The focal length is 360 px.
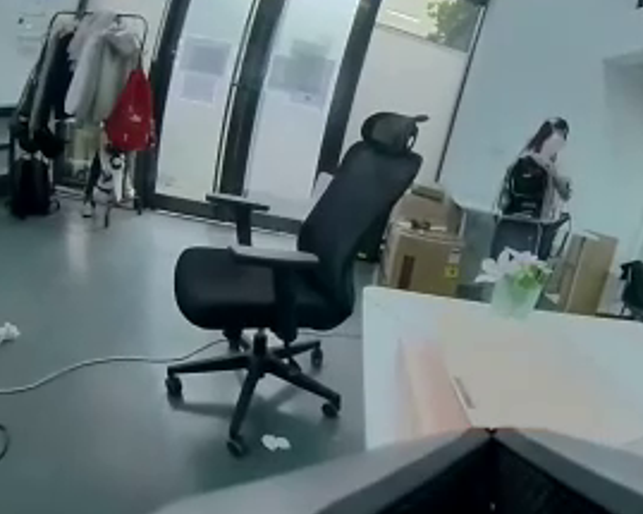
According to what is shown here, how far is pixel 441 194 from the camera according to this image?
97.09 inches

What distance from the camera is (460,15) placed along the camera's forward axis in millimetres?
2488

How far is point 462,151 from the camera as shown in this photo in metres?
2.68

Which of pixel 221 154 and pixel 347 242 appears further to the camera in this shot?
pixel 221 154

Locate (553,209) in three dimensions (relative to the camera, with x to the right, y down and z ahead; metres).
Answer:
(1.343, -0.292, 1.810)

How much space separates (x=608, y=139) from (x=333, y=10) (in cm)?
262.4

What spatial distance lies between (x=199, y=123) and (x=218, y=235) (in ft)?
3.04

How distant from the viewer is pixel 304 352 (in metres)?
1.64

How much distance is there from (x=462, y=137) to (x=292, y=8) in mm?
1720

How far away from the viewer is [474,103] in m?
2.54

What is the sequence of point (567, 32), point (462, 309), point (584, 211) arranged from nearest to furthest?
point (462, 309) → point (567, 32) → point (584, 211)

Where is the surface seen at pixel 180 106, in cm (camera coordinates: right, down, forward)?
(-120.1, -117.8, 298.7)

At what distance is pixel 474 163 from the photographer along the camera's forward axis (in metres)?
2.68

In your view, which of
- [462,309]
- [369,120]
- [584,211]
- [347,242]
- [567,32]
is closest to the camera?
[462,309]

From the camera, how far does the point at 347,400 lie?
55.12 inches

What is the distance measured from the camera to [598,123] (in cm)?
234.3

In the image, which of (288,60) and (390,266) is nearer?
(390,266)

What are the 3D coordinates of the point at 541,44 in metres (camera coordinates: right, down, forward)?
(1.623, -1.782, 2.254)

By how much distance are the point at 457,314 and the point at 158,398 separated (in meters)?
1.17

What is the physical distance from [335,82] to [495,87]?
50.95 inches

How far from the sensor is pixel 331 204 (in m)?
1.40

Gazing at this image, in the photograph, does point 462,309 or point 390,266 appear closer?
point 462,309

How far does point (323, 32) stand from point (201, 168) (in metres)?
1.46
